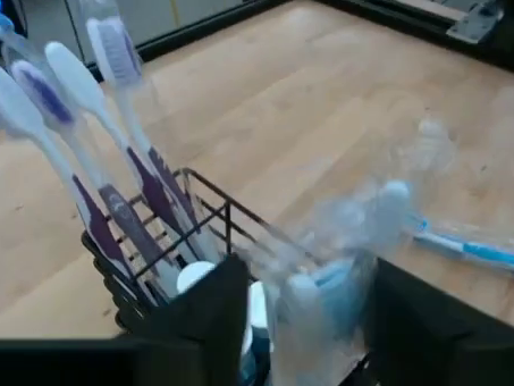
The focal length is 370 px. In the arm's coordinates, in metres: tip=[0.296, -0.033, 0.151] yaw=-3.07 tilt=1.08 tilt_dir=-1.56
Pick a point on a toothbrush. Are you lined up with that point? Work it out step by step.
Toothbrush: at (11, 112)
Where the gripper would land if lowered straight down: (261, 361)
Gap right in the image ≈ -0.108 m
Gap up in the image ≈ 0.059 m
Image right, in the arm's axes = (cos(yaw), sin(yaw)) = (cos(-3.07), sin(-3.07)) = (-0.997, -0.072)
Image up, in the arm's axes = (-sin(yaw), cos(yaw)) = (0.072, -0.997)
Move = gap right · image right + gap up · image up = -0.108 · (-0.997, -0.072) + 0.059 · (0.072, -0.997) = (0.112, -0.051) m
New position = tip + move = (0.296, -0.033) + (0.112, -0.051) = (0.408, -0.084) m
Distance to move = √(0.112² + (-0.051)²) = 0.123 m
Lined up (within 0.02 m)? 0.123 ≥ 0.02, so no
